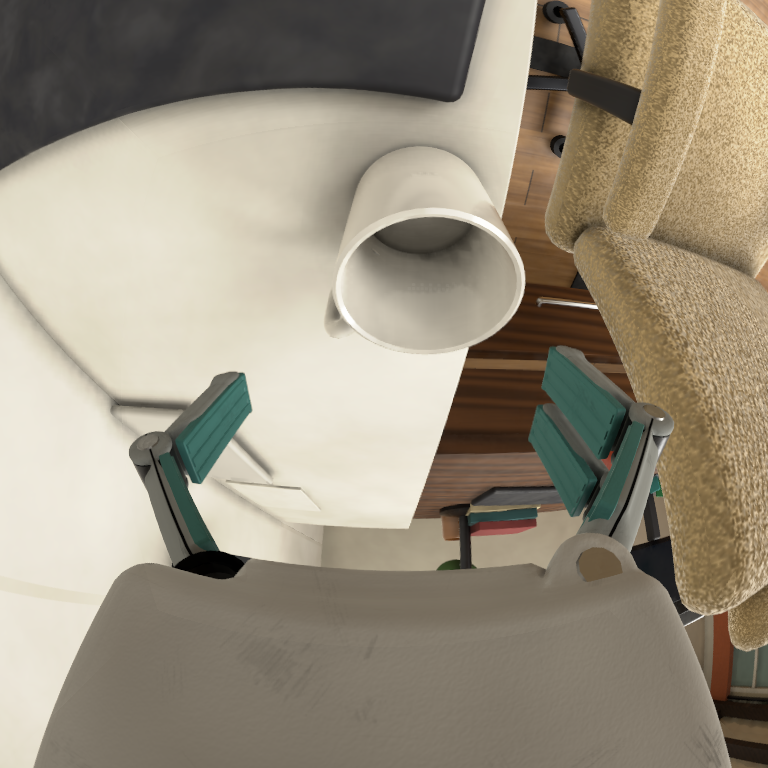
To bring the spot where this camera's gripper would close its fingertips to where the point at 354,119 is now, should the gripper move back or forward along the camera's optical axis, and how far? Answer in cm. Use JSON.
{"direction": "forward", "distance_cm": 2.2}

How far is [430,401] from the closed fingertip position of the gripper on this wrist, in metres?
0.296

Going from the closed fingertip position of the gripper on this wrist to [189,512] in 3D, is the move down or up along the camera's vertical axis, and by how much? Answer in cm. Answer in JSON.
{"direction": "down", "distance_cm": 2.5}

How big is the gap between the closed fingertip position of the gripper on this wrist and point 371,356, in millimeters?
219

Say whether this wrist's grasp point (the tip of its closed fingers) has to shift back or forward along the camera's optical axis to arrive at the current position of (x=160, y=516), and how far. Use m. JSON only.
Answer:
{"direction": "back", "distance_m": 0.066}

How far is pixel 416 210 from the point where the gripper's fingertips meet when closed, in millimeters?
71

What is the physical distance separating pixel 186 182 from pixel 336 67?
5.24 inches

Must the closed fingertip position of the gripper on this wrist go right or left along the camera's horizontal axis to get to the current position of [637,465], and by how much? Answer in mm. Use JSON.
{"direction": "right", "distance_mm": 50}

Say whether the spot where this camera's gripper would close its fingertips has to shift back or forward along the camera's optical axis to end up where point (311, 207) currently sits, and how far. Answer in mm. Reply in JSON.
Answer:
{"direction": "forward", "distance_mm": 74}

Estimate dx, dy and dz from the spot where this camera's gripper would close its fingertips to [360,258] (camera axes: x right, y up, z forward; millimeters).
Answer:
(-18, 79, 60)

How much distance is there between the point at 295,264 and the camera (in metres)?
0.247

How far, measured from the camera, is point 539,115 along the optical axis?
2.126 ft

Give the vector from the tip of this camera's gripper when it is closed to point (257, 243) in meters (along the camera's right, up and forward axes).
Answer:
(-0.101, 0.111, 0.098)

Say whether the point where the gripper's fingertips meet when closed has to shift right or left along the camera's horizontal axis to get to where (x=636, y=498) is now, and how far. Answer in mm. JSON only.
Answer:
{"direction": "right", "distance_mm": 46}

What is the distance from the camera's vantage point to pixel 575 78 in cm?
22.6

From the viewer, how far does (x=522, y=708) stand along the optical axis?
2.0cm

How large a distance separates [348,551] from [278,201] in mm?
2519

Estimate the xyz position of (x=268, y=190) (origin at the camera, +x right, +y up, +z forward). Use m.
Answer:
(-0.078, 0.131, 0.191)

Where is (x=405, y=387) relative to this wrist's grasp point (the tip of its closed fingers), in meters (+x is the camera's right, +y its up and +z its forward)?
(0.021, 0.000, 0.264)

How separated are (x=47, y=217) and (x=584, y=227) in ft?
2.093
